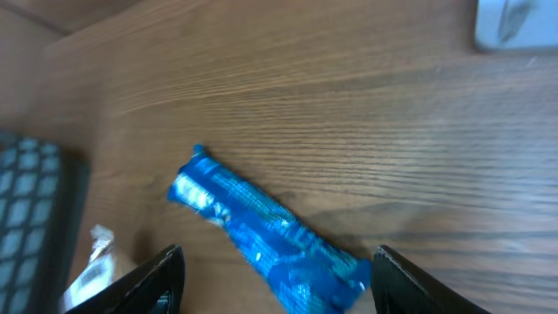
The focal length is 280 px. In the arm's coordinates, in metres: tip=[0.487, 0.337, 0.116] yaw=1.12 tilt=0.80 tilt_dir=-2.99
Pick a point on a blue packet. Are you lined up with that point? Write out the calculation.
Blue packet: pixel (315, 275)
Going straight down, the gripper lands at: (365, 236)
Offset right in the image: about -0.028 m
Offset up in the image: about -0.023 m
Image right, in the arm's axes = (cos(yaw), sin(yaw)) = (cos(1.12), sin(1.12)) = (0.436, 0.900)
Image up, in the arm's axes = (-sin(yaw), cos(yaw)) = (-0.900, 0.436)
Move = offset right * image right + offset up * image up = -0.028 * (0.436, 0.900) + (-0.023) * (-0.900, 0.436) = (0.008, -0.035) m
New position = tip + move = (0.487, 0.337) + (0.008, -0.035) = (0.495, 0.302) m
Length of the move = sqrt(0.008^2 + (-0.035)^2) = 0.036 m
Lined up (within 0.02 m)? 0.036 >= 0.02, so no
